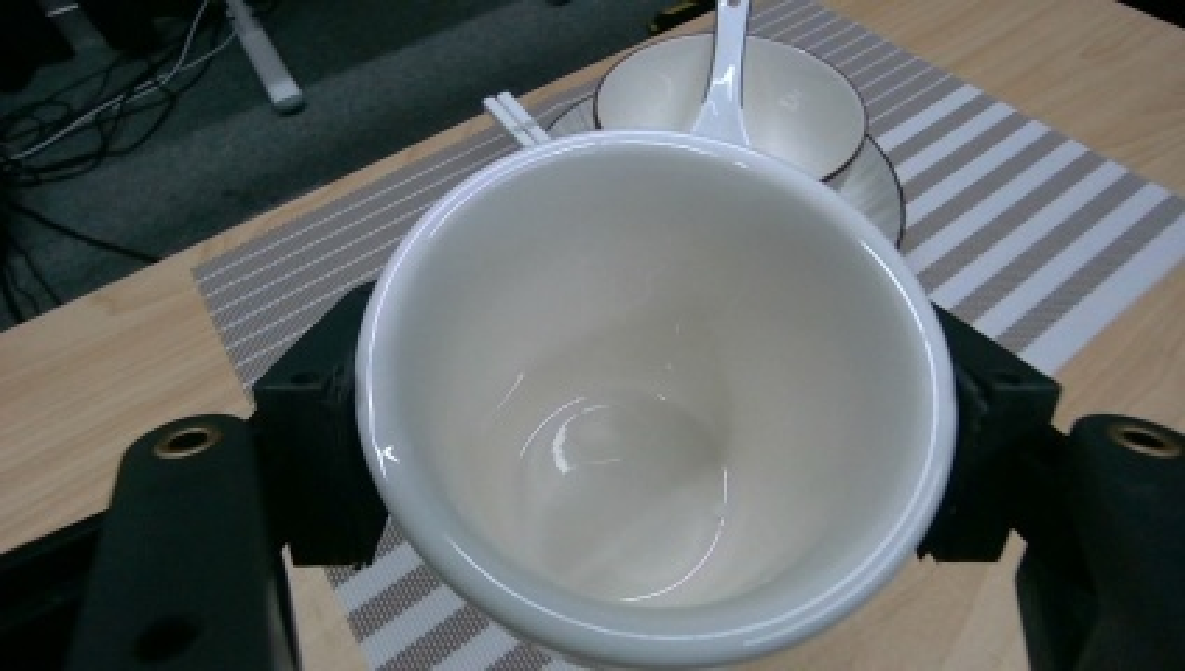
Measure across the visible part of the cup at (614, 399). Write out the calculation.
True span ≈ 7.4 cm
Endpoints: (359, 399), (954, 399)
Span in the image = 954 - 359 = 595 px
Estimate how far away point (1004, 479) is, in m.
0.078
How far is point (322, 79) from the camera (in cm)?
155.0
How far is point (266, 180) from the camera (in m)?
1.353
